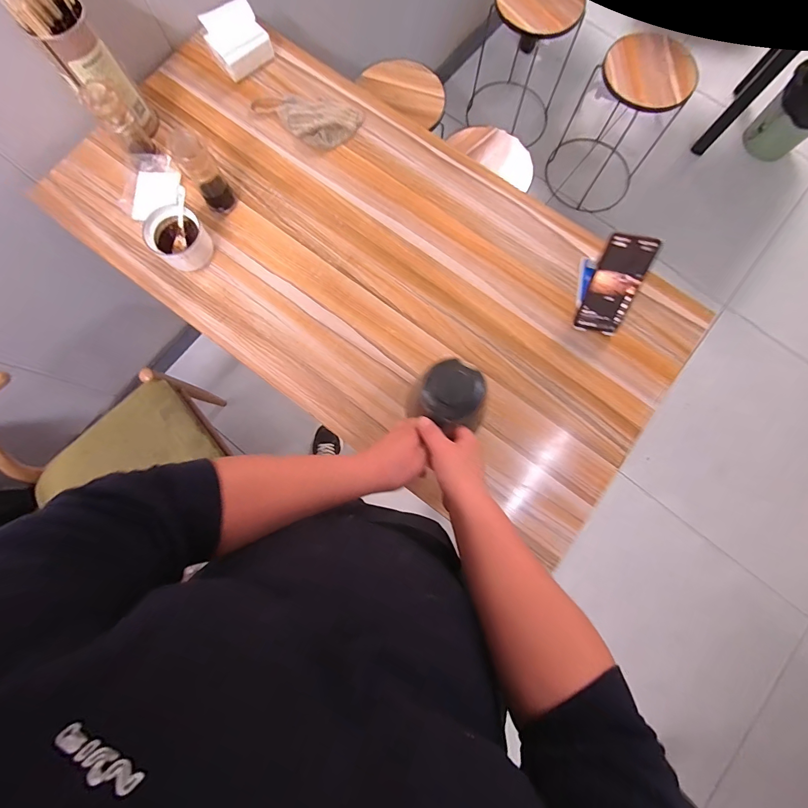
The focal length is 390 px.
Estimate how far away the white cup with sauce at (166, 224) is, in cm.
68.5
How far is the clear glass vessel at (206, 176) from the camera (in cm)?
67.5
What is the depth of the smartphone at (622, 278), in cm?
64.5
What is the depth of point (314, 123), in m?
0.750
